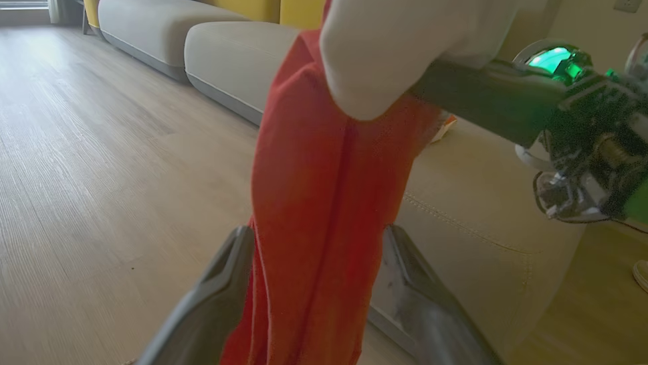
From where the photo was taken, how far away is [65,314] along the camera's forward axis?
62.3cm

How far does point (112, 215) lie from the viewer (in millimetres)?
883

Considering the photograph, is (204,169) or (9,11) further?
(9,11)

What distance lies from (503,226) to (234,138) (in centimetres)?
114.0

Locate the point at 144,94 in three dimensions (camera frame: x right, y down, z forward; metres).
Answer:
(-0.917, -0.450, 1.674)

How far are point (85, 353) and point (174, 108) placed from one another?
1.229 meters

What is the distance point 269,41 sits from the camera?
139.5 centimetres

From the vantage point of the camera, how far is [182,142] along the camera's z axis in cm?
128.3

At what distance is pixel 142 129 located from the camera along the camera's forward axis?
1337mm

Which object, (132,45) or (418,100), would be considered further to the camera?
(132,45)

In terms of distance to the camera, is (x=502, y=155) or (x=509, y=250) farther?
(x=502, y=155)

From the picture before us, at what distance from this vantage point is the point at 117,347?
1.912 ft

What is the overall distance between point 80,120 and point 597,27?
231.2cm

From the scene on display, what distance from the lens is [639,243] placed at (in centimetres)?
113.1

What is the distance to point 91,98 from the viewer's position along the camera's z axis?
5.050 ft

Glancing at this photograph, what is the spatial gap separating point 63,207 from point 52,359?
0.475 meters

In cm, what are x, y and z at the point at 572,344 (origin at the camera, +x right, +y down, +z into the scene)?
(58.1, 37.8, 72.5)
